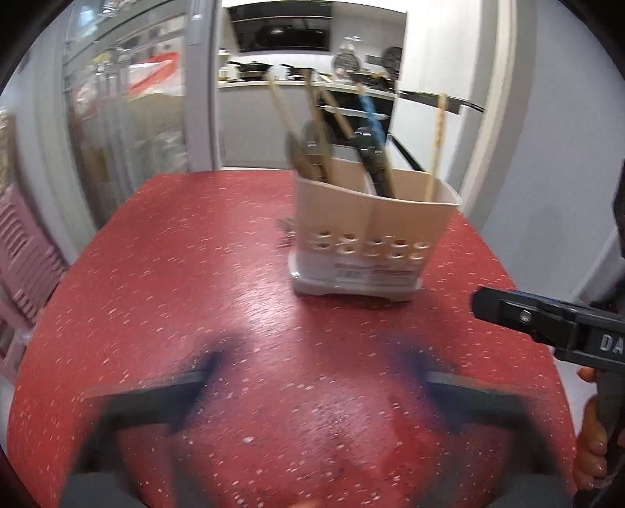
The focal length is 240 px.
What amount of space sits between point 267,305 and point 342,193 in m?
0.14

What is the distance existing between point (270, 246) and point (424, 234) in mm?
202

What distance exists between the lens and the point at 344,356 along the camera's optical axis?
8.53 inches

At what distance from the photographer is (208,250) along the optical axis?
12.19 inches

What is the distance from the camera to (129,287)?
247 millimetres

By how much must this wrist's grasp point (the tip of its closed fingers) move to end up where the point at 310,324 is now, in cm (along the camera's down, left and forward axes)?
(2.3, 0.4, 10.9)

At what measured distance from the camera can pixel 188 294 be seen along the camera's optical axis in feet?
0.83

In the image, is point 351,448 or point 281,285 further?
point 281,285

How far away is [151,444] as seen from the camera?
127 mm

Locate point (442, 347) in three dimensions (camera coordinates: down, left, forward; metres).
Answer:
(0.087, -0.139, 0.226)

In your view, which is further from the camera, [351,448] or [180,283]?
[180,283]

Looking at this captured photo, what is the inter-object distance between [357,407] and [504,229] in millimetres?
585

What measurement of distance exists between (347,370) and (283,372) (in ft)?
0.19

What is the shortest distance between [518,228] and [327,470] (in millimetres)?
677

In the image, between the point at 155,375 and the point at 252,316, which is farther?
the point at 252,316

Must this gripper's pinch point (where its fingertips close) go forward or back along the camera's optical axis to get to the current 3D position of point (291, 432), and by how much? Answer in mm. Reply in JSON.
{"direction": "forward", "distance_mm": 30}

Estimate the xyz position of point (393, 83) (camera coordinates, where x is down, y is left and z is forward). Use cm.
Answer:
(-152.0, -64.7, 149.3)

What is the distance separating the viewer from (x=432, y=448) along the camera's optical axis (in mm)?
148

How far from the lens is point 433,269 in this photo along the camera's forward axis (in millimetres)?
320

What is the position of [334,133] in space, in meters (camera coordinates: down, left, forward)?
(-1.057, -0.151, 1.693)

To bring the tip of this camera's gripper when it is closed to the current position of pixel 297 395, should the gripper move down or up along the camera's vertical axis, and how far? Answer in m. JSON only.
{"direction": "down", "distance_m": 0.074}

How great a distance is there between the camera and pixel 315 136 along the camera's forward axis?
0.21 meters

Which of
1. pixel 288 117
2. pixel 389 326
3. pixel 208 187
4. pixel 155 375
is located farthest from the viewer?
pixel 208 187

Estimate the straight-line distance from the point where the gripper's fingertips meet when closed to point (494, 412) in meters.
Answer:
0.10

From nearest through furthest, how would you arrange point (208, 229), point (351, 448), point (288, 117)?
1. point (351, 448)
2. point (288, 117)
3. point (208, 229)

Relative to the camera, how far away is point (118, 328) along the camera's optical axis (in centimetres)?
20.2

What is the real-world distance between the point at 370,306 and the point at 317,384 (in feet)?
0.36
